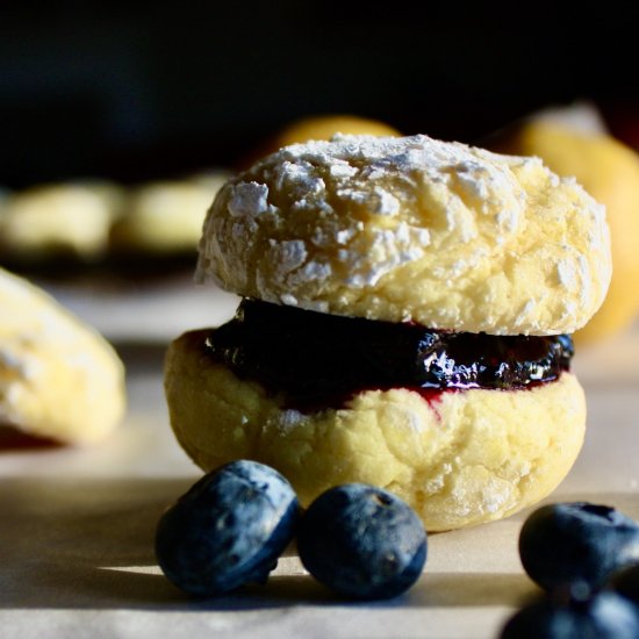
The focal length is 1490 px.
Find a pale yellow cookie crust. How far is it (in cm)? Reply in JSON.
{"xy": [385, 439], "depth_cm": 16.4}
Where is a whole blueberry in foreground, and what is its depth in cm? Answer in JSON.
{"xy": [227, 529], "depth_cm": 15.0}
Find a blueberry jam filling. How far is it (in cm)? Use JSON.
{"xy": [373, 356], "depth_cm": 16.5}
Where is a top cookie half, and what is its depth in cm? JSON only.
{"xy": [410, 237], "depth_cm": 16.0}
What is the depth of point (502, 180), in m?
0.166
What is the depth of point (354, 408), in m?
0.165
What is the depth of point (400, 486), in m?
0.166
